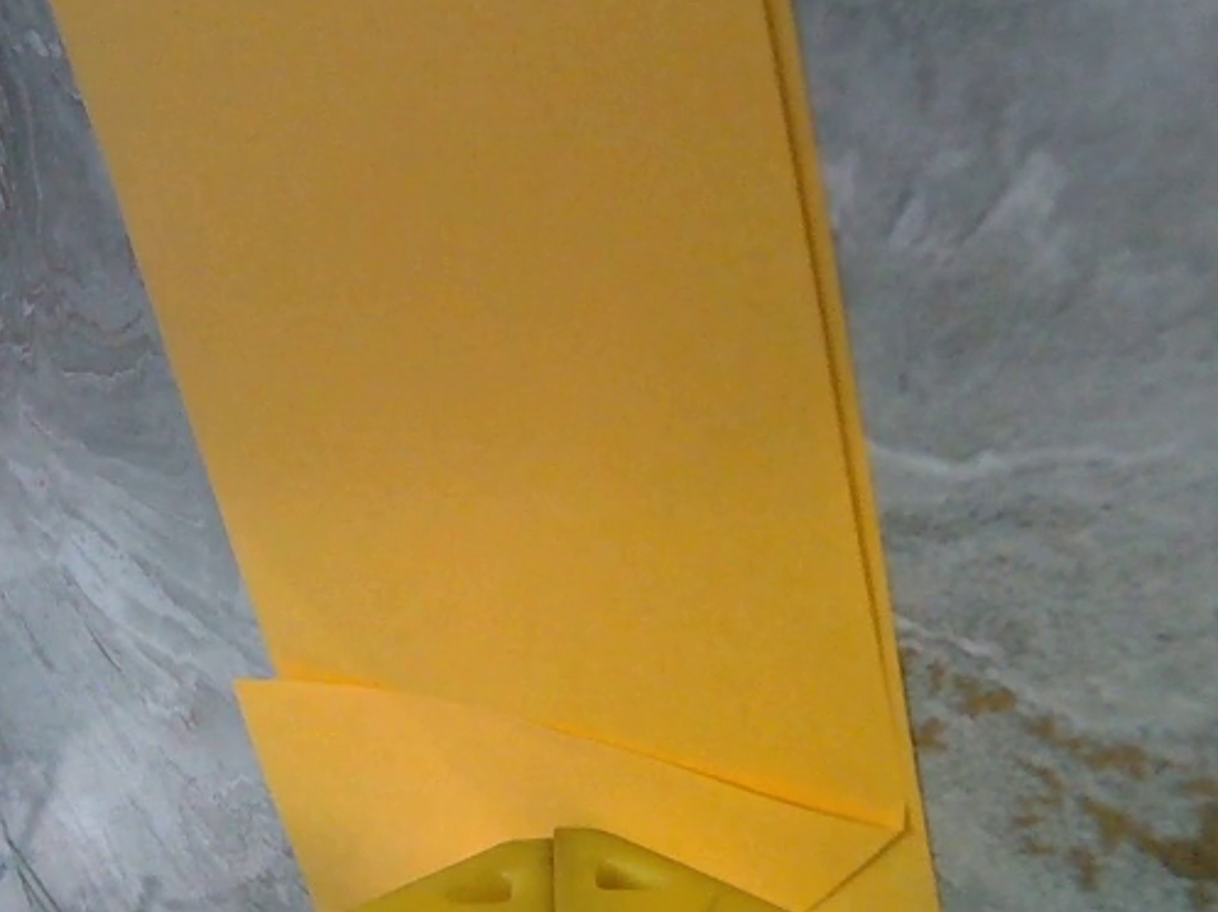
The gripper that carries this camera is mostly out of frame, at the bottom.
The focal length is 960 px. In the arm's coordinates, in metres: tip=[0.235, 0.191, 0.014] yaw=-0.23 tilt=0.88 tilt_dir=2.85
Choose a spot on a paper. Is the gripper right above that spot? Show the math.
Paper: at (474, 202)
Going straight down, the gripper lands at: (577, 869)
Gap right in the image ≈ -0.009 m
Gap up in the image ≈ 0.063 m
Image right, in the arm's axes = (cos(yaw), sin(yaw)) = (cos(-0.23), sin(-0.23)) = (0.974, -0.228)
Image up, in the arm's axes = (-sin(yaw), cos(yaw)) = (0.228, 0.974)
Move = gap right × image right + gap up × image up = -0.009 × (0.974, -0.228) + 0.063 × (0.228, 0.974) = (0.006, 0.063) m
Goal = tip + move = (0.235, 0.191) + (0.006, 0.063) = (0.241, 0.254) m
Length of the move = √(0.006² + 0.063²) = 0.063 m
Lined up (within 0.02 m)? 0.063 ≥ 0.02, so no
